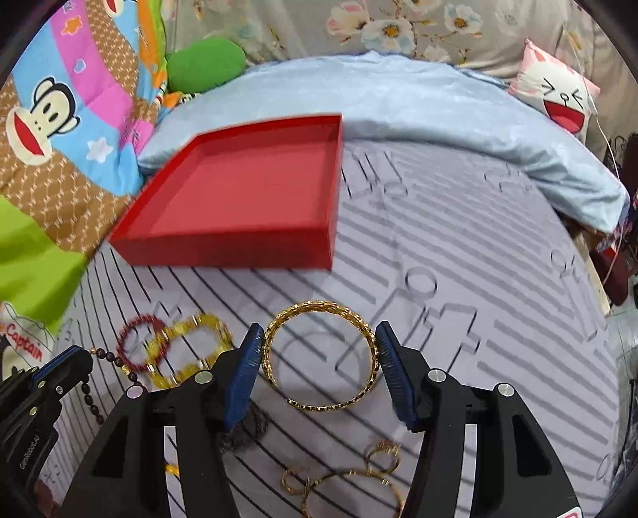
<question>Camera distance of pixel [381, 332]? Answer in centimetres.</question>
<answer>It's about 10.8 cm away.</answer>
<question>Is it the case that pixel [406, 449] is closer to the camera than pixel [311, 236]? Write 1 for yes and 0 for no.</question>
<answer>1</answer>
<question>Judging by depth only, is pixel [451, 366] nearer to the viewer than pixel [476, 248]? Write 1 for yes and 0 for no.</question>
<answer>1</answer>
